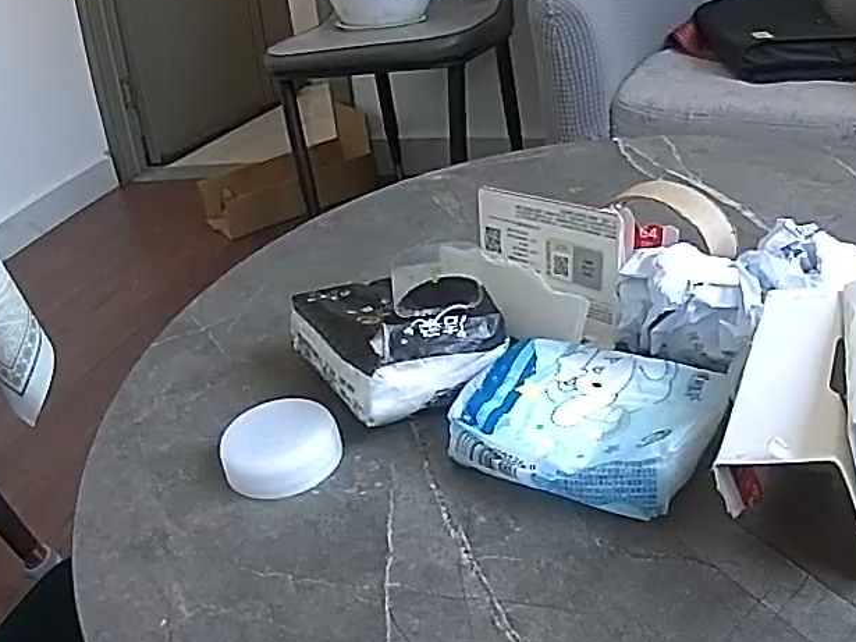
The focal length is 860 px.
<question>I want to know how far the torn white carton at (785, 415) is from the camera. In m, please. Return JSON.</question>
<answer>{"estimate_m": 0.208}</answer>
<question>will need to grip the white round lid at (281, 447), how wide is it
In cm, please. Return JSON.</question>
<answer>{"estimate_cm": 3.9}</answer>
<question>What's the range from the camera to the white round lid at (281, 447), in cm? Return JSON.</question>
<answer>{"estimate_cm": 25.8}</answer>
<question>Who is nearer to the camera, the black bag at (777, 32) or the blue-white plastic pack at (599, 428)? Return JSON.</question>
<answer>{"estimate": "blue-white plastic pack"}</answer>
